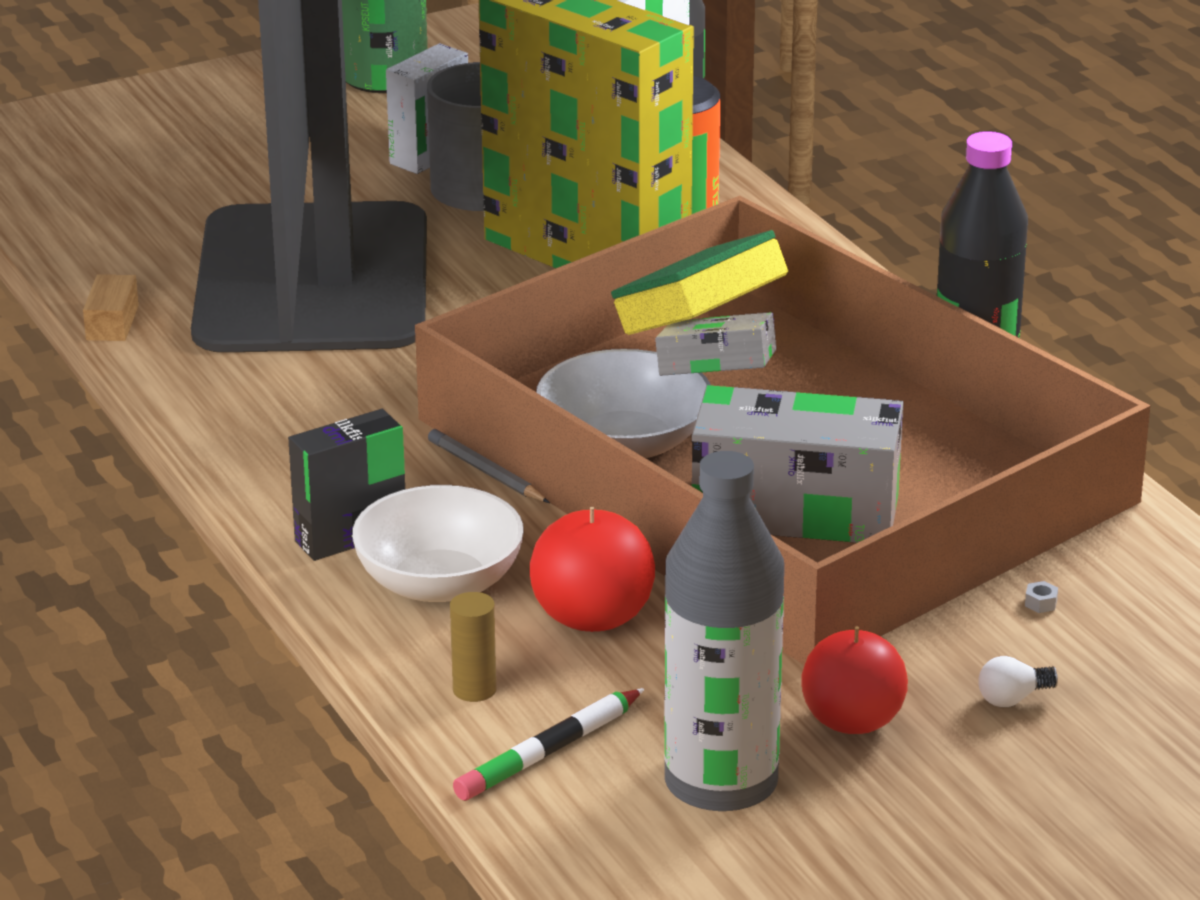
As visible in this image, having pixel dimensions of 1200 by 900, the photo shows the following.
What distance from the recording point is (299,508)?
213.7 cm

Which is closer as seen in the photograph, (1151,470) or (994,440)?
(994,440)

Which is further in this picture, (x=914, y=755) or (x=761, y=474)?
(x=761, y=474)

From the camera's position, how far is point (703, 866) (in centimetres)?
187.1

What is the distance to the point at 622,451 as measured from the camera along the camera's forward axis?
211.4 centimetres

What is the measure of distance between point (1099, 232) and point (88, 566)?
1.312 meters

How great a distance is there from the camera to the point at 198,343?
2380 mm

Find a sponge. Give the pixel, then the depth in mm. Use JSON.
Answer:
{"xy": [699, 282], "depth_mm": 2255}

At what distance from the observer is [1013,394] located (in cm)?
225.3

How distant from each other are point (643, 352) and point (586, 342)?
0.283 ft

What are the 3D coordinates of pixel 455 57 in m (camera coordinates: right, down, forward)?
(-0.114, -0.311, 2.611)

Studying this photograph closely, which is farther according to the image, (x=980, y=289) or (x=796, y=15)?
(x=796, y=15)

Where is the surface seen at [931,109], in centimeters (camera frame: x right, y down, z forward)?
(42.1, -43.3, 419.2)

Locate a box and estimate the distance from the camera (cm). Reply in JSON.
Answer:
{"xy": [342, 478], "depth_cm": 212.3}

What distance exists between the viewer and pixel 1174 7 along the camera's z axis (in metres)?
4.461

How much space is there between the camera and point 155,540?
333.8cm

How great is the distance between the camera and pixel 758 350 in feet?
7.204

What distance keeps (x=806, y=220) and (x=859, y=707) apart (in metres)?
0.689

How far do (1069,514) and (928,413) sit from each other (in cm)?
17.7
